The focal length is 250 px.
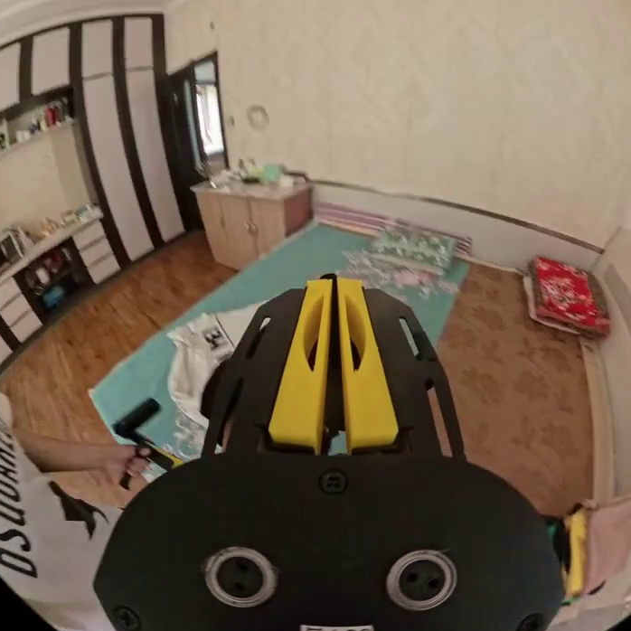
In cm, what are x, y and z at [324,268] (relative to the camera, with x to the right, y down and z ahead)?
(5.5, -28.3, 150.6)

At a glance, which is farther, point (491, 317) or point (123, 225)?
point (123, 225)

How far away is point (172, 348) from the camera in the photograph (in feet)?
3.700

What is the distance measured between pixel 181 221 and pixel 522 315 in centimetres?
370.5

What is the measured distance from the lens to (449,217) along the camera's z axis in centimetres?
147.8

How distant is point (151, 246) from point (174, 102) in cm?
176.5

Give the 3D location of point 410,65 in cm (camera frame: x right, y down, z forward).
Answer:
(53.7, -142.2, 94.6)

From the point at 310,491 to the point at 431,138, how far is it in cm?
174.3

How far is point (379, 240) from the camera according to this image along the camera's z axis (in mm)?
1582

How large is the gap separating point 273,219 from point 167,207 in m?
1.927

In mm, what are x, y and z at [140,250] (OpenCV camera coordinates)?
(-2217, -746, 2728)

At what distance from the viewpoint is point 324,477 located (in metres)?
0.051

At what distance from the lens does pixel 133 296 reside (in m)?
2.264

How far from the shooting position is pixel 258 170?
1.965m

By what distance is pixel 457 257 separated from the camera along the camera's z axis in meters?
1.553

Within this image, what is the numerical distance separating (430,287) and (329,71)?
5.154ft

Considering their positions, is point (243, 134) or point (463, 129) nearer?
point (463, 129)

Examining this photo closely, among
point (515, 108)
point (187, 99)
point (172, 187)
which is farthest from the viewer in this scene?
point (172, 187)

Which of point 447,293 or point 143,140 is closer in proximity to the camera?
point 447,293

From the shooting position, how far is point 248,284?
4.792 ft

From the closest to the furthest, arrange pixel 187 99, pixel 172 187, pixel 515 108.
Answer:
pixel 515 108
pixel 187 99
pixel 172 187

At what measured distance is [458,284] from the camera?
53.67 inches

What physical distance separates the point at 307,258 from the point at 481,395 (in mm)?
1249
